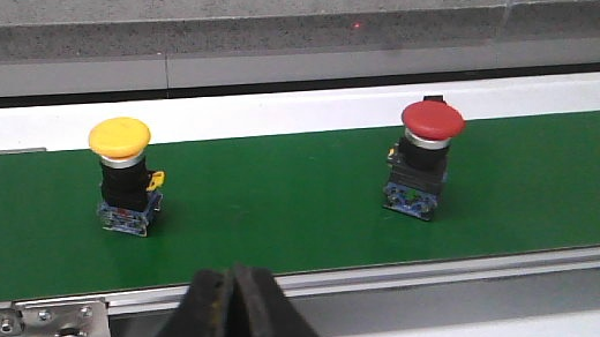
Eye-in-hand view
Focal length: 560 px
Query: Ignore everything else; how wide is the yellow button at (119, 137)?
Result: 3.6 cm
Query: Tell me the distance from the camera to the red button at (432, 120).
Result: 36.1 cm
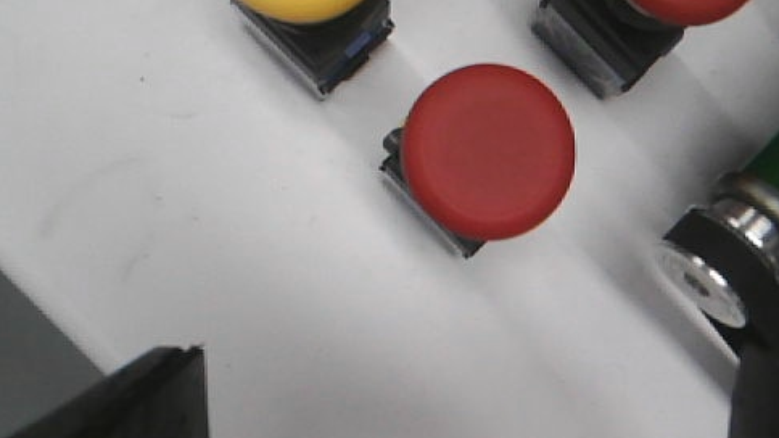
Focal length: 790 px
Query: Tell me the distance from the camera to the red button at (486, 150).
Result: 17.0 cm
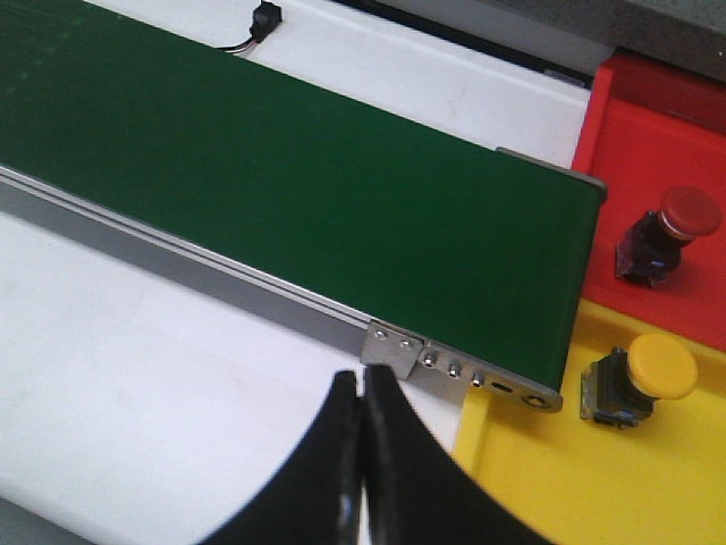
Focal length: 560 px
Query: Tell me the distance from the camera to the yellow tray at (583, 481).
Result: 35.0 cm
